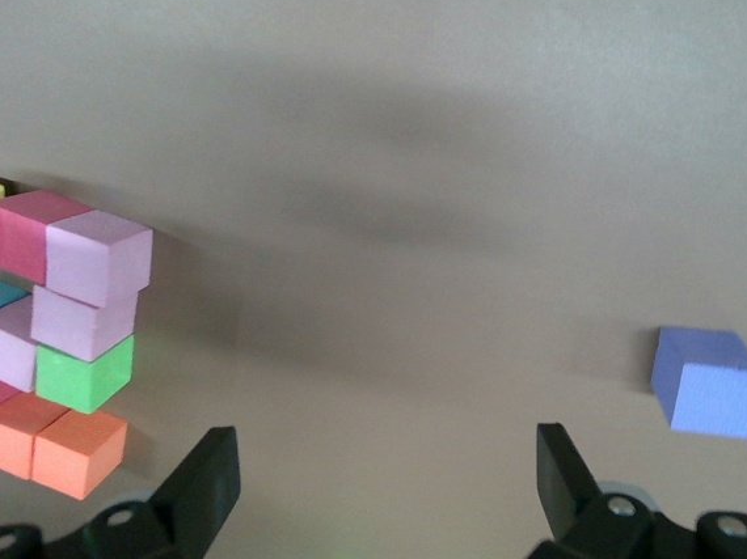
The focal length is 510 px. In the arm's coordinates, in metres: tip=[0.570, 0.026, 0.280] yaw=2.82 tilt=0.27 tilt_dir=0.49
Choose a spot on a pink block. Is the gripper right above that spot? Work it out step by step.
Pink block: at (97, 250)
Spot straight below the gripper: (467, 217)
Error right in the picture ~ -0.312 m
Error up in the picture ~ -0.026 m
Picture right, in the arm's axes = (cos(yaw), sin(yaw)) = (cos(2.82), sin(2.82)) = (-0.949, 0.316)
Picture up, in the arm's axes = (-sin(yaw), cos(yaw)) = (-0.316, -0.949)
Move = error right * picture right + error up * picture up = -0.312 * (-0.949, 0.316) + (-0.026) * (-0.316, -0.949) = (0.304, -0.074) m
New position = tip + move = (0.570, 0.026) + (0.304, -0.074) = (0.874, -0.048) m
Length of the move = sqrt(0.304**2 + (-0.074)**2) = 0.313 m
Lined up (within 0.02 m)? 0.313 >= 0.02, so no
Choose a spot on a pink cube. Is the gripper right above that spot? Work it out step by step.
Pink cube: at (71, 326)
Spot straight below the gripper: (467, 217)
Error right in the picture ~ -0.358 m
Error up in the picture ~ -0.102 m
Picture right, in the arm's axes = (cos(yaw), sin(yaw)) = (cos(2.82), sin(2.82)) = (-0.949, 0.316)
Picture up, in the arm's axes = (-sin(yaw), cos(yaw)) = (-0.316, -0.949)
Move = error right * picture right + error up * picture up = -0.358 * (-0.949, 0.316) + (-0.102) * (-0.316, -0.949) = (0.372, -0.016) m
New position = tip + move = (0.570, 0.026) + (0.372, -0.016) = (0.942, 0.010) m
Length of the move = sqrt(0.372**2 + (-0.016)**2) = 0.372 m
Lined up (within 0.02 m)? 0.372 >= 0.02, so no
